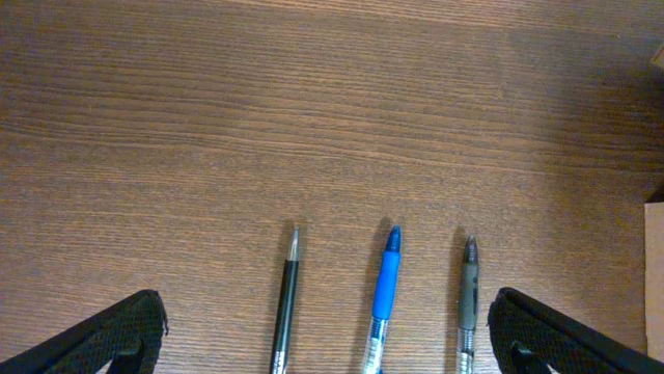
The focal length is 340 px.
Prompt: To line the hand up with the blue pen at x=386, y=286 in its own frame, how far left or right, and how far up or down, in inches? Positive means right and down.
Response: 1.3, 2.9

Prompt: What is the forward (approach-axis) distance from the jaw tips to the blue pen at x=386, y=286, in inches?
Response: 3.5

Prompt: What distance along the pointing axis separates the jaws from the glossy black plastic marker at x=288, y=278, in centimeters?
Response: 9.3

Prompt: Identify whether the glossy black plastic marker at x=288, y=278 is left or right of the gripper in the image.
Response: left

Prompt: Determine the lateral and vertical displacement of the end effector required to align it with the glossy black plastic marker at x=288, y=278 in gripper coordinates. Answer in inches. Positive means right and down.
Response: -1.0, 2.8

